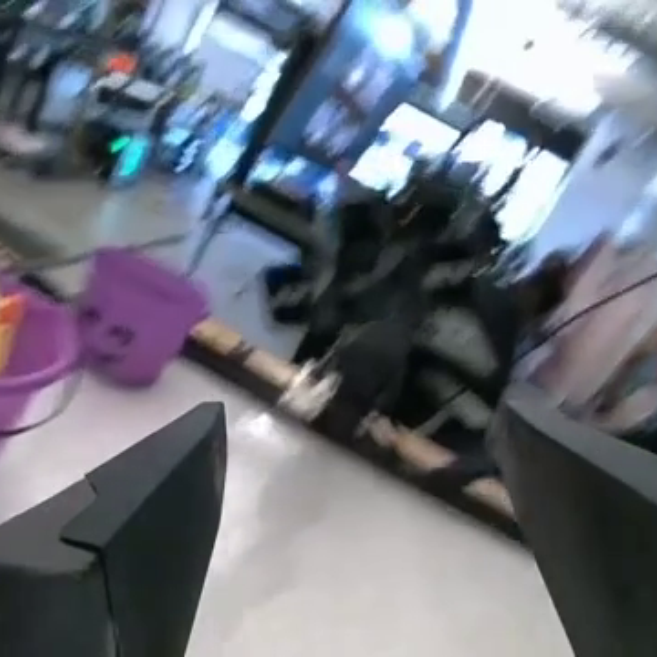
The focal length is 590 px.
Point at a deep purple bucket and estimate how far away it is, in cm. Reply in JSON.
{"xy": [141, 311], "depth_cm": 62.0}
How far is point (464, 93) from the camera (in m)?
4.534
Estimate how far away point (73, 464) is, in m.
0.509
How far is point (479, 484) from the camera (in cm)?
83.7
